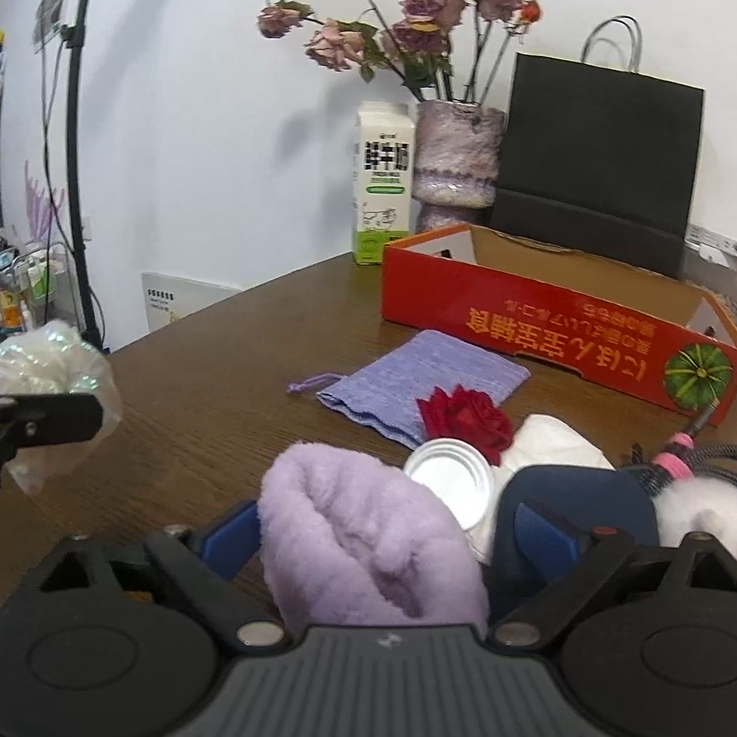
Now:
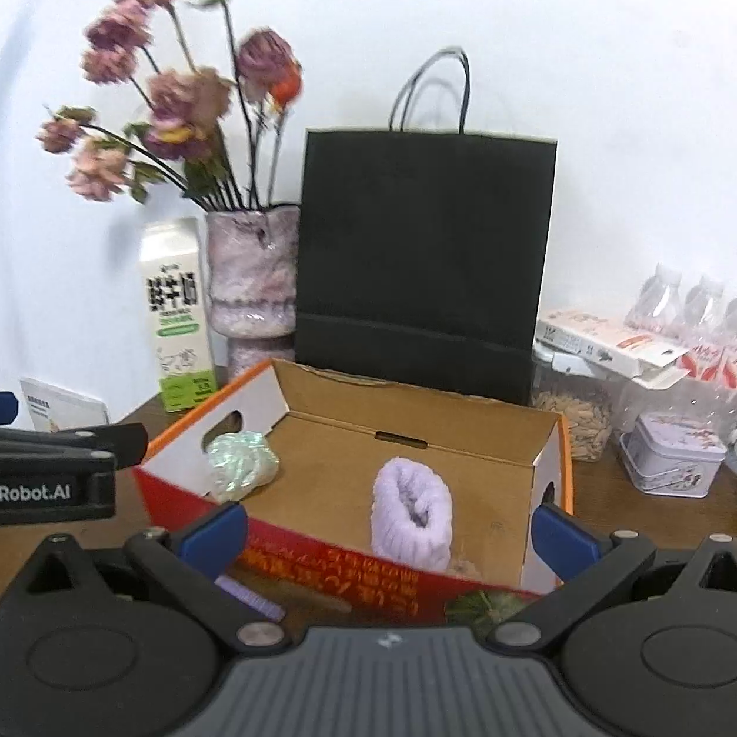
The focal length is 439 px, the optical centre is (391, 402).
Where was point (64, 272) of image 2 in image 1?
[222, 163]
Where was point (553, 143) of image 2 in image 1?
[702, 91]
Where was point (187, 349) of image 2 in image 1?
[390, 208]
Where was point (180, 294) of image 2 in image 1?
[393, 160]
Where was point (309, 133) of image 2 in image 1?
[519, 55]
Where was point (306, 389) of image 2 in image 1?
[496, 250]
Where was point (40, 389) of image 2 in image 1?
[165, 282]
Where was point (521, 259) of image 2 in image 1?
[680, 166]
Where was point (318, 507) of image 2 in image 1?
hidden
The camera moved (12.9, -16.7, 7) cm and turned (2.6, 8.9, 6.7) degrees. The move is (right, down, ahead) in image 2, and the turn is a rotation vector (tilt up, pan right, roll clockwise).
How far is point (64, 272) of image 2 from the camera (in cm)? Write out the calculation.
Match in image 1: (222, 163)
Lens distortion: too large to triangulate
Estimated depth: about 69.4 cm
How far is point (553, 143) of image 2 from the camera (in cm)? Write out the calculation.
Match in image 1: (702, 91)
Lens distortion: too large to triangulate
Estimated depth: about 31.0 cm
